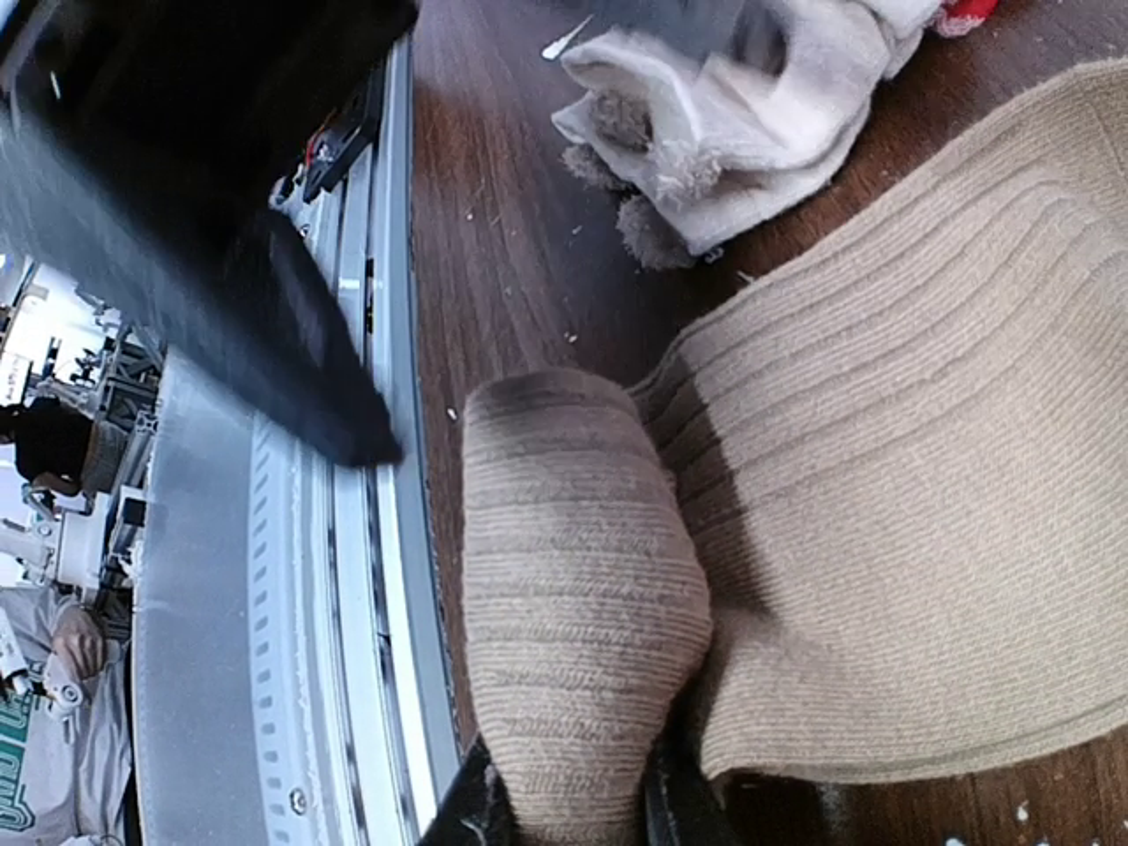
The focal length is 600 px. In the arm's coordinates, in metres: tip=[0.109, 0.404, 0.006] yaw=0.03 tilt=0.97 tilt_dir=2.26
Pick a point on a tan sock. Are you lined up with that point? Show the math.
Tan sock: at (882, 496)
Where the gripper would land, going straight down: (606, 734)
Offset right in the picture ≈ 0.051 m
Offset up in the picture ≈ 0.035 m
Picture right, in the arm's axes = (cos(yaw), sin(yaw)) = (cos(0.03), sin(0.03)) = (1.000, 0.030)
Picture up, in the arm's axes = (-sin(yaw), cos(yaw)) = (-0.030, 1.000)
Move = offset right × picture right + offset up × picture up = 0.051 × (1.000, 0.030) + 0.035 × (-0.030, 1.000) = (0.050, 0.037) m
Goal = tip + move = (0.109, 0.404) + (0.050, 0.037) = (0.159, 0.441) m
Length of the move = √(0.050² + 0.037²) = 0.062 m
Lined up (within 0.02 m)? 0.062 ≥ 0.02, so no
